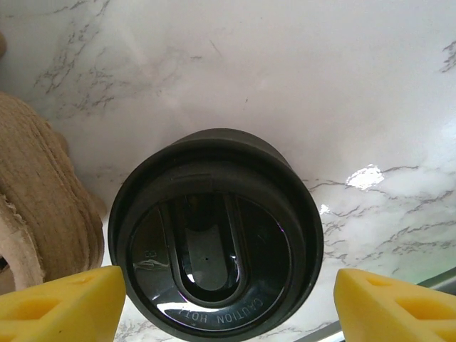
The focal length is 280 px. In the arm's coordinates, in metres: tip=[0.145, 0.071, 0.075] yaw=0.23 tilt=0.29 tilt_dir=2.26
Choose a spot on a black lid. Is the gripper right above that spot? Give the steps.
Black lid: at (214, 235)
Where the gripper would land: (233, 263)
Error right in the image ≈ -0.007 m
Error up in the image ≈ 0.011 m
Image right, in the arm's axes = (cos(yaw), sin(yaw)) = (cos(0.23), sin(0.23)) = (0.974, 0.228)
Image up, in the arm's axes = (-sin(yaw), cos(yaw)) = (-0.228, 0.974)
Move = error right × image right + error up × image up = -0.007 × (0.974, 0.228) + 0.011 × (-0.228, 0.974) = (-0.009, 0.009) m
Goal = tip + move = (0.145, 0.071) + (-0.009, 0.009) = (0.136, 0.080) m
Length of the move = √((-0.009)² + 0.009²) = 0.013 m
Lined up (within 0.02 m)? 0.013 < 0.02, so yes
